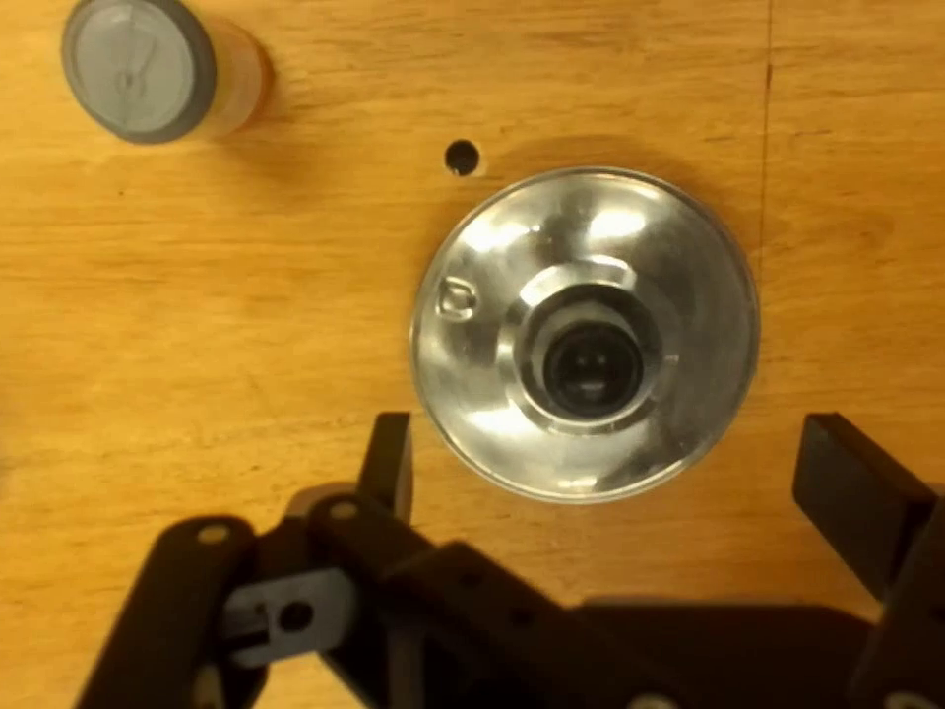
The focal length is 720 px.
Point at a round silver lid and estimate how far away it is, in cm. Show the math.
Pixel: (585, 318)
Edges: (410, 334), (758, 334)
Size in pixels = 758 - 410 = 348 px
True size ≈ 9.2 cm
Depth = focal length · true size / size in pixels = 720 · 9.2 / 348 = 19.0 cm
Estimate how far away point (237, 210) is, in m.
0.193
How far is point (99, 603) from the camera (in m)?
0.229
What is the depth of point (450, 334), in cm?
19.0
